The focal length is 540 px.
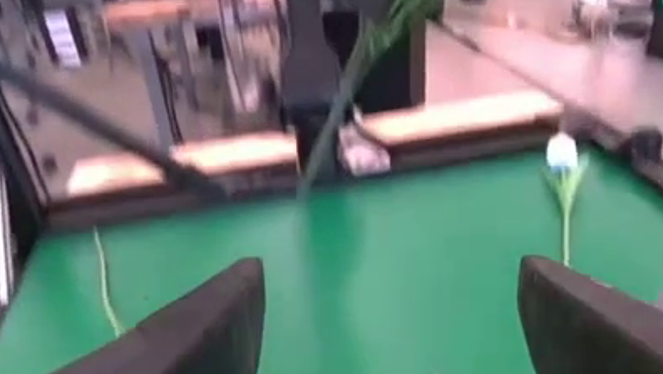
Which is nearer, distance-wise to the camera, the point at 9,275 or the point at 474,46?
the point at 9,275

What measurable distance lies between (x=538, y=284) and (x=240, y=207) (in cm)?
60.1

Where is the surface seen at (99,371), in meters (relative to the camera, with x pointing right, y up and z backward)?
(-0.027, -0.021, -0.062)

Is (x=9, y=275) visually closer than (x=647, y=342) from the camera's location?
No

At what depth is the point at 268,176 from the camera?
703mm

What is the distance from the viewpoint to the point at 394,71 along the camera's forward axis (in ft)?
8.62

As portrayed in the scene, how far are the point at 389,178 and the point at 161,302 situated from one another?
32.3cm

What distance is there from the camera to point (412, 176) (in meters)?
0.71

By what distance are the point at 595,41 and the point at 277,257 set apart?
3.69 meters

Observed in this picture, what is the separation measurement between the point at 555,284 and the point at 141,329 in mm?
65

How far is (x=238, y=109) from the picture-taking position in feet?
8.70

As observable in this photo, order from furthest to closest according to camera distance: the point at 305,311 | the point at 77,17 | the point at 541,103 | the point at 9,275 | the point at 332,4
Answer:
the point at 77,17
the point at 541,103
the point at 9,275
the point at 305,311
the point at 332,4

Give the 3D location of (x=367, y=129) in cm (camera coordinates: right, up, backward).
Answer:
(5.2, 8.2, -78.7)

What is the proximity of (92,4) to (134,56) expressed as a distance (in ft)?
0.69

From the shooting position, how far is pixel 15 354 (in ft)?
1.61

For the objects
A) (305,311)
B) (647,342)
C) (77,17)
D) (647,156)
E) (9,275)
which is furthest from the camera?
(77,17)

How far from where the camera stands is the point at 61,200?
0.69 meters

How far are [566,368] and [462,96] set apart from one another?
3.05 m

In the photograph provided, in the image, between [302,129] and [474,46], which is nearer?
[302,129]

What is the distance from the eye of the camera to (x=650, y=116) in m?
2.62

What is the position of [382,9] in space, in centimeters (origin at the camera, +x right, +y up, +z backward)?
(2.4, 8.4, -25.8)

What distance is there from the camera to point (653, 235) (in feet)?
1.84

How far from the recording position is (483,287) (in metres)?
0.52
